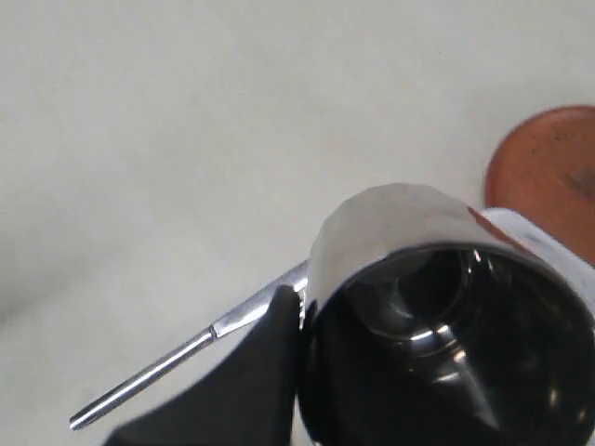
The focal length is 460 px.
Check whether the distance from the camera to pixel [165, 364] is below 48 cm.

yes

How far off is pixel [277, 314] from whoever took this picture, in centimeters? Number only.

9.8

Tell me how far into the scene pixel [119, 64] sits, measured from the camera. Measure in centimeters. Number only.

42.0

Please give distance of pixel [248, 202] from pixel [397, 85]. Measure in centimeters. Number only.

15.8

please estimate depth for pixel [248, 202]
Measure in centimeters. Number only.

36.3

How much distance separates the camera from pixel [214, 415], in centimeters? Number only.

6.0

